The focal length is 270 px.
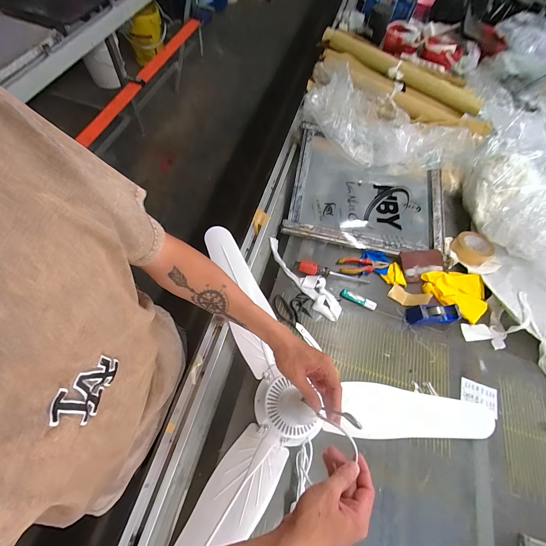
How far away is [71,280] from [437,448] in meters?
0.802

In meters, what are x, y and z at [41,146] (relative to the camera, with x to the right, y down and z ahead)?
(-0.184, -0.101, 0.213)

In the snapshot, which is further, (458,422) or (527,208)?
(527,208)

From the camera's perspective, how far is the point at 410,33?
124.1 centimetres

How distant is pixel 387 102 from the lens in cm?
95.7

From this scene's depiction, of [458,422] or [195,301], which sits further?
[458,422]

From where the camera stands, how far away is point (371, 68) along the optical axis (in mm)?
1139

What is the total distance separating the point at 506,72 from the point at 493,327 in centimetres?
124.1

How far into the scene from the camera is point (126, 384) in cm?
32.1

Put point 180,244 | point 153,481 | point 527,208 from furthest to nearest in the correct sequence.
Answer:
point 527,208, point 153,481, point 180,244

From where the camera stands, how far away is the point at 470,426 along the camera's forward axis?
64.7cm

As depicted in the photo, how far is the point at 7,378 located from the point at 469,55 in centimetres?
188.8

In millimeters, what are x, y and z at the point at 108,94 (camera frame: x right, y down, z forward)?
(-1091, -1183, 1781)

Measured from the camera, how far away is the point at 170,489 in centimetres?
55.5

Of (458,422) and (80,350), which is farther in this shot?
(458,422)

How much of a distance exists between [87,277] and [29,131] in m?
0.119

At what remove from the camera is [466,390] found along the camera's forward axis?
2.336ft

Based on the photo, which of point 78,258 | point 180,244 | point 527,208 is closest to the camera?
point 78,258

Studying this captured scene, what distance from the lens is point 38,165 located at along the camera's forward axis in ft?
0.703

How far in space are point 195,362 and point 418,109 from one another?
1.242 meters

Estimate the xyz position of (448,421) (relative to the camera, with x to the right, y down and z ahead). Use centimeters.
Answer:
(42.4, 35.9, 64.8)

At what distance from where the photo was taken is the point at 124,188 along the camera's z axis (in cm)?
37.1

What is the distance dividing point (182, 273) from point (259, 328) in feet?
0.501
